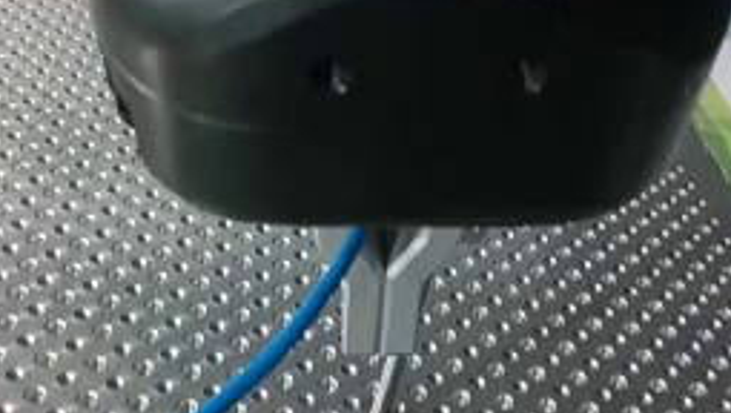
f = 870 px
**Pick the nearer of pixel x=176, y=230 and pixel x=98, y=96.**
Pixel x=176, y=230

**Which has the larger distance to the camera, pixel x=709, y=127 or pixel x=110, y=248?**
Pixel x=709, y=127

**Now find how far pixel x=709, y=127 is from pixel x=210, y=377. A rough figure will do. Spell it out.**
Four hundred sixty-seven millimetres

**In this picture, how far from the camera is pixel x=110, y=305? A rough figure will do. Spell it out.**
Three hundred ninety-two millimetres

**How far does pixel x=110, y=305 sit from pixel x=110, y=248? A rough figure will do. Spell it out.**
Thirty-nine millimetres

